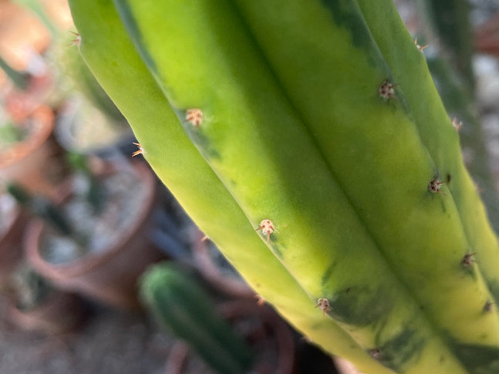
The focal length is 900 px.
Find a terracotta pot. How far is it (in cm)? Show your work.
Location: (107, 262)
Edges: (55, 284), (151, 227)
Span in pixels = √((151 − 55)² + (284 − 227)²) = 112 px
True span ≈ 13.4 cm
Depth = focal length × true span / span in pixels = 900 × 13.4 / 112 = 107.7 cm
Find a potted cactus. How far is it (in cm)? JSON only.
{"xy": [222, 355], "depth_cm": 89.7}
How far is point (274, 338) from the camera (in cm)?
97.0
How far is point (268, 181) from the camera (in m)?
0.452
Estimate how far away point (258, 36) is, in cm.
44.2
